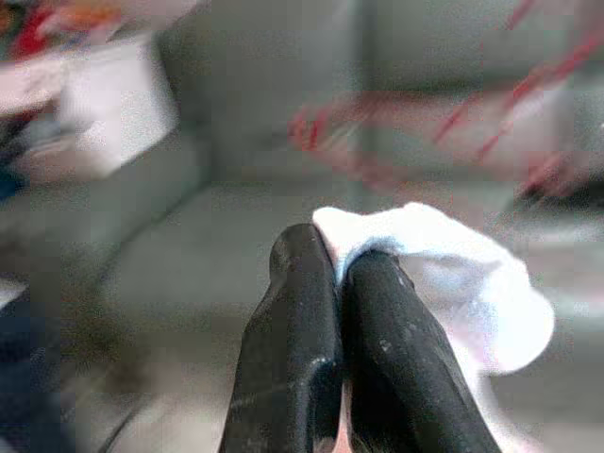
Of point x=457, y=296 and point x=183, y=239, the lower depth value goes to point x=457, y=296.
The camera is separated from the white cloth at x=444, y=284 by 9.6 cm.
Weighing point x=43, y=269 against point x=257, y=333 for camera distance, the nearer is point x=257, y=333.
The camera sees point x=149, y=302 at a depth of 85.3 cm.
